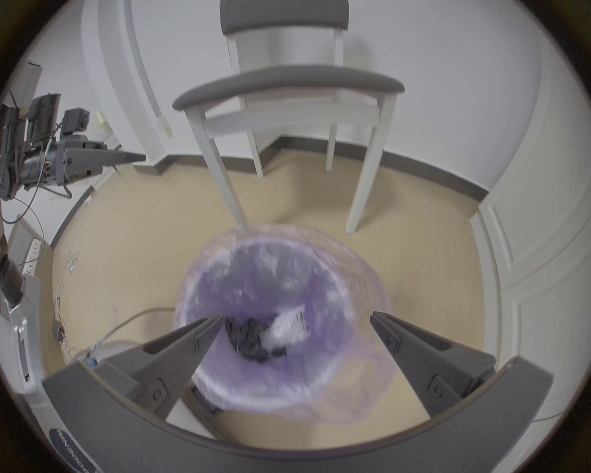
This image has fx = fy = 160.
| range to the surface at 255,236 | 24.5 centimetres. |
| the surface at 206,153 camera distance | 26.3 centimetres. |
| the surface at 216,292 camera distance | 22.5 centimetres. |
